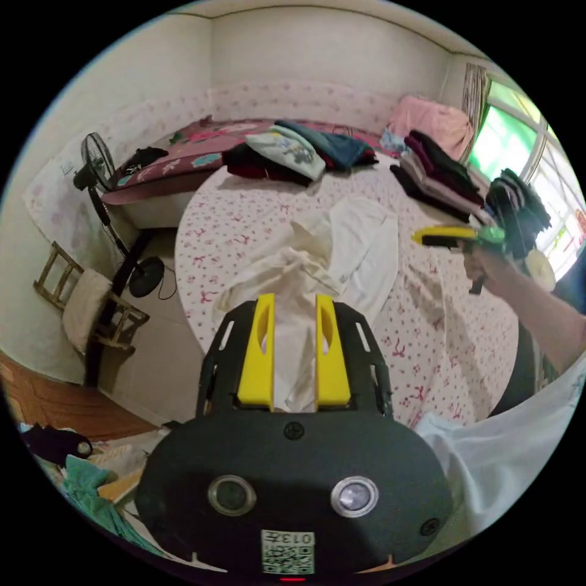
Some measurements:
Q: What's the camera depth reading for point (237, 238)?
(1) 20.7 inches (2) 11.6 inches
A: 2
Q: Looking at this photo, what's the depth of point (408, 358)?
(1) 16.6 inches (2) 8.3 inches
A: 2
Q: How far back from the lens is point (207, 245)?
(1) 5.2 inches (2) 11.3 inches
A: 2
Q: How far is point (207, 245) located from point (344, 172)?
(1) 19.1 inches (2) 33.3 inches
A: 1
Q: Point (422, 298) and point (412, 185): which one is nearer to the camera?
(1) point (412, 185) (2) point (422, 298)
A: 2
